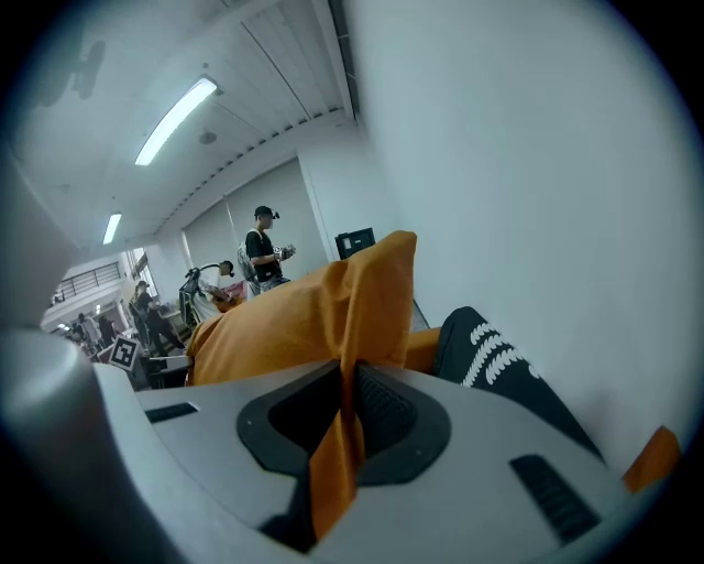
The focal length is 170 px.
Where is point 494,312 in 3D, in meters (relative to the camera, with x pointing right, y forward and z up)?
(0.459, 0.432, -0.107)

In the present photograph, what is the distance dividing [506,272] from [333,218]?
228.7cm

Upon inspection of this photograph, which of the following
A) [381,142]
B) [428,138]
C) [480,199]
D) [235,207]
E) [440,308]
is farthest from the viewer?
[235,207]

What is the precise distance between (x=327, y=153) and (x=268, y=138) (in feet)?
3.333

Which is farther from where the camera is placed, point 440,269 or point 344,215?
point 344,215

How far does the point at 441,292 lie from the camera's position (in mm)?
941

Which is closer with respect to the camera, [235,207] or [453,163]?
[453,163]

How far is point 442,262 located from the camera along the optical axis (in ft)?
2.711

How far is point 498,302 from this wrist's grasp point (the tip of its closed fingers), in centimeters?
54.5

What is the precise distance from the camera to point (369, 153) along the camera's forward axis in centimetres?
199.9

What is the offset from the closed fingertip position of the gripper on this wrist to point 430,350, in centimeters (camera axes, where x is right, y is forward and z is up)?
(34.3, 52.9, -25.2)

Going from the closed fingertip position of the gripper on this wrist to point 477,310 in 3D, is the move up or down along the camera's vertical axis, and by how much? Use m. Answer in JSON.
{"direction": "down", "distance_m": 0.065}

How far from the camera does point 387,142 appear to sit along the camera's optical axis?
3.699 ft

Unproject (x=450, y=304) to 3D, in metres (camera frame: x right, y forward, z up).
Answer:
(0.543, 0.828, -0.140)

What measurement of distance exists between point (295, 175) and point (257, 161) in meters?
0.712

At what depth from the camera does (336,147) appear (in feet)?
6.678

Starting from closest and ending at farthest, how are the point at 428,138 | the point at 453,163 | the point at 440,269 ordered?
1. the point at 453,163
2. the point at 428,138
3. the point at 440,269

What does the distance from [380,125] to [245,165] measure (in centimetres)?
241.1

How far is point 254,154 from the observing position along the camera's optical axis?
214.2 centimetres

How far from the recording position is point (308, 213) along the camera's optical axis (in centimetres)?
252.2

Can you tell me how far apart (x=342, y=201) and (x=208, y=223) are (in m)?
3.000

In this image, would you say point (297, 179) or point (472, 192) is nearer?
point (472, 192)

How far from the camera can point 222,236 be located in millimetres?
2861

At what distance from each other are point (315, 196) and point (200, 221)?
9.369 feet

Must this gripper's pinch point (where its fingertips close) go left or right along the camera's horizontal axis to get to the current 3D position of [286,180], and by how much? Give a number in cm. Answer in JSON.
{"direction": "left", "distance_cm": 106.9}

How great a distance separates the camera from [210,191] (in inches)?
95.66

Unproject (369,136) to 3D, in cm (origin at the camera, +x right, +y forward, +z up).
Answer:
(22.7, 175.2, 184.8)
